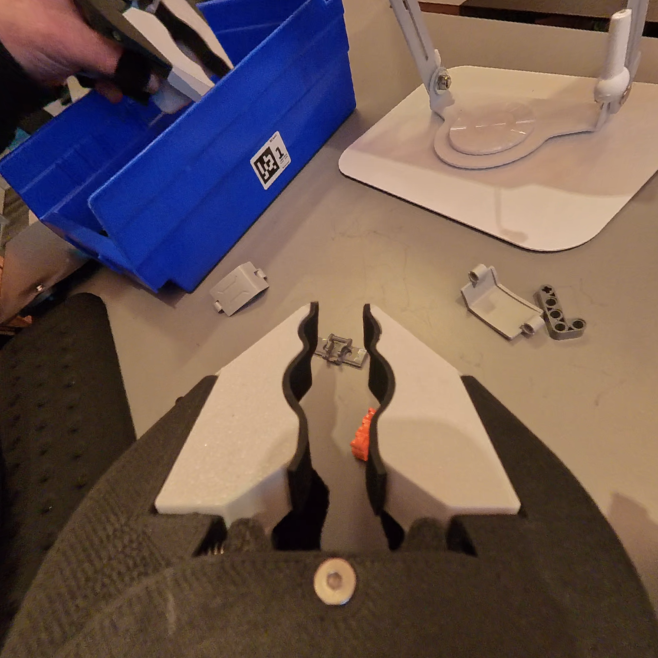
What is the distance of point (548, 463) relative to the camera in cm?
6.9

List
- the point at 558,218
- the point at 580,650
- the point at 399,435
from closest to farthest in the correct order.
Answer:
the point at 580,650 → the point at 399,435 → the point at 558,218

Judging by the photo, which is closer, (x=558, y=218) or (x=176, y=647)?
(x=176, y=647)

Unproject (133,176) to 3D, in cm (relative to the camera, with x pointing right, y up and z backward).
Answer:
(-12.3, 9.6, -23.0)

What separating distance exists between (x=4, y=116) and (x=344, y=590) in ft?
1.436

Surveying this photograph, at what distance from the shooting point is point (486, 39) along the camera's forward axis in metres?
0.364

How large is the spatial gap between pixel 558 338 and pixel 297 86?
0.286 m

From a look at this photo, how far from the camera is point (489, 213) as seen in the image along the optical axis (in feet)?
0.777

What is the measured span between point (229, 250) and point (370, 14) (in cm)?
43.4

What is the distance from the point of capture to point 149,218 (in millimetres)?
250

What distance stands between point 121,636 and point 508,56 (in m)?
0.457

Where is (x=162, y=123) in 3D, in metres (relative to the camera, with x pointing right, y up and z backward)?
(-0.189, 0.235, -0.417)

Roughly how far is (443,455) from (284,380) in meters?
0.043

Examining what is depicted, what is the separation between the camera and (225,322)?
0.274m

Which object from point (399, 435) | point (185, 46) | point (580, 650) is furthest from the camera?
point (185, 46)

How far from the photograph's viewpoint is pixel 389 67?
40.3 cm

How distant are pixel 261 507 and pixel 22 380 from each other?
319mm

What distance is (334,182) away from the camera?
323 millimetres

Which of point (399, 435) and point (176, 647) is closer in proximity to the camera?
point (176, 647)

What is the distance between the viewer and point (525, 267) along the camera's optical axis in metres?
0.209

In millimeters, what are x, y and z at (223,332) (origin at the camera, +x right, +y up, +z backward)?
(-79, -3, -269)

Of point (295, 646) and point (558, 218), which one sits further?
point (558, 218)

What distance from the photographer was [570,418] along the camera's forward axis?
159 mm
